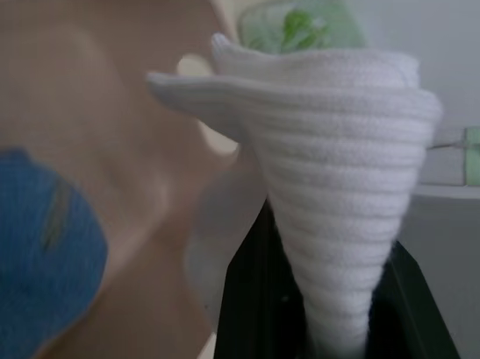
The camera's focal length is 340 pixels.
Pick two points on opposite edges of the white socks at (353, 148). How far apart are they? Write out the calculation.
True span ≈ 3.5 cm
Edge pixels: (270, 203), (435, 96)
Span in the image = √((435 - 270)² + (203 - 96)²) = 197 px
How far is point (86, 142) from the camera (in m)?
0.216
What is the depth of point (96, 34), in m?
0.214
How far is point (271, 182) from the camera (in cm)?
6.0
